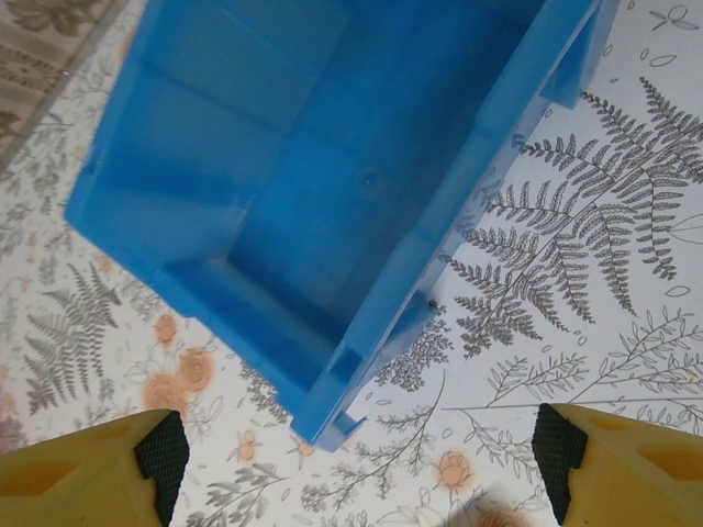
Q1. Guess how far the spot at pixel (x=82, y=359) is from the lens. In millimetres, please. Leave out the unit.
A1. 354

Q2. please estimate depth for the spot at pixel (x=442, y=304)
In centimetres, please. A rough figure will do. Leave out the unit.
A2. 24

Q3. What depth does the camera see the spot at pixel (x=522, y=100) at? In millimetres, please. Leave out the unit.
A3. 117

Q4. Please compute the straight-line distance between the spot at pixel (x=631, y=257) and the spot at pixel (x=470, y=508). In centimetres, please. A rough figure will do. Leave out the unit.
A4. 16

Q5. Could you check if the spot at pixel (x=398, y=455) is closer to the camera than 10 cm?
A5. Nope.

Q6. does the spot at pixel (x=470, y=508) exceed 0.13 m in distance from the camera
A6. Yep.

